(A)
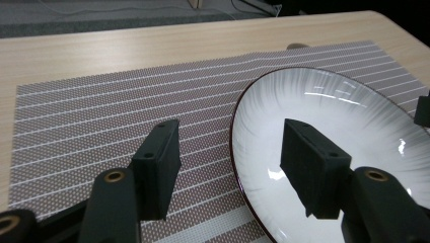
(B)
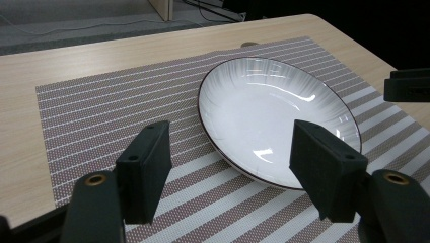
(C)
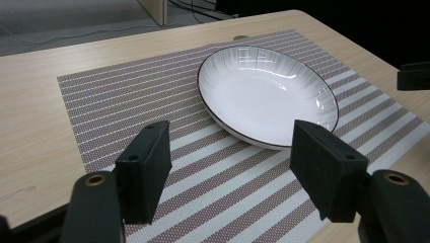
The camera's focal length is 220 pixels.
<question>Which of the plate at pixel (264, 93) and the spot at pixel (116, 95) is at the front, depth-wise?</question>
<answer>The spot at pixel (116, 95).</answer>
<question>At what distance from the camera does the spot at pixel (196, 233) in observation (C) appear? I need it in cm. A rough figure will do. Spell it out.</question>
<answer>Nineteen centimetres.</answer>
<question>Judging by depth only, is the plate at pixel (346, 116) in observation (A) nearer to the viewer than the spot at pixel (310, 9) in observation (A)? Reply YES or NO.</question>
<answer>YES.</answer>
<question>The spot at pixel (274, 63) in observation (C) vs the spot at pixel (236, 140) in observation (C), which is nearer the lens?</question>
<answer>The spot at pixel (236, 140) in observation (C).</answer>
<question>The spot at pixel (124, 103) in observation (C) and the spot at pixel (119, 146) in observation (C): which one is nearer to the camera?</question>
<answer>The spot at pixel (119, 146) in observation (C).</answer>
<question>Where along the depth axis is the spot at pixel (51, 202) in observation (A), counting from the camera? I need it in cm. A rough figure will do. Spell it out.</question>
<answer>Fourteen centimetres.</answer>
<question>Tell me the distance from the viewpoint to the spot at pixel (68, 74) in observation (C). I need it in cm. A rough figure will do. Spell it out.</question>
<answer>Twenty-eight centimetres.</answer>
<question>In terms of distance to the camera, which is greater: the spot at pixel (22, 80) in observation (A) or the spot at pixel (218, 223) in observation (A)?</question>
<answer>The spot at pixel (22, 80) in observation (A).</answer>
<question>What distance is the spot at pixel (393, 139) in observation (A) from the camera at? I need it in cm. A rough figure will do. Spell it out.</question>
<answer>Twenty centimetres.</answer>
